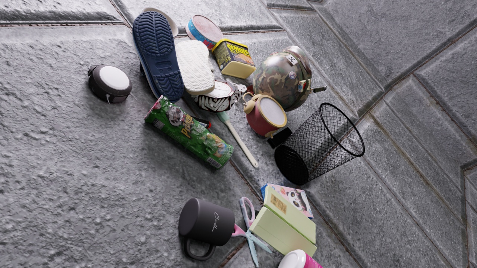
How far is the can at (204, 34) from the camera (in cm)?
118.1
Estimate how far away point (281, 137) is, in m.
1.129
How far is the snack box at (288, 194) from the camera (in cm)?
93.7
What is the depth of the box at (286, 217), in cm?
84.1
